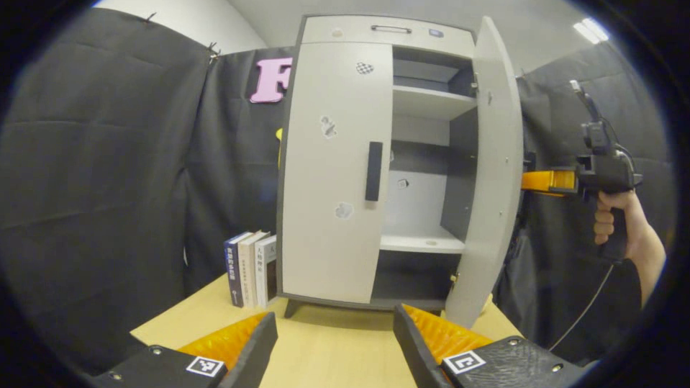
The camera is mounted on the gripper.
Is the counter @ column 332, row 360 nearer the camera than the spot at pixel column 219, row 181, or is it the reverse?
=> The counter @ column 332, row 360 is in front.
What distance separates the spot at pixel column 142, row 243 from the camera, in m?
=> 0.801 m, roughly.
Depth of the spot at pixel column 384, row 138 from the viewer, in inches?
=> Close to 22.4 in.
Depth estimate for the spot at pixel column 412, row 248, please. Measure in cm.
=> Approximately 59.3 cm.
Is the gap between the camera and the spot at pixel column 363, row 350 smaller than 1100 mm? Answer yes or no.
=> yes
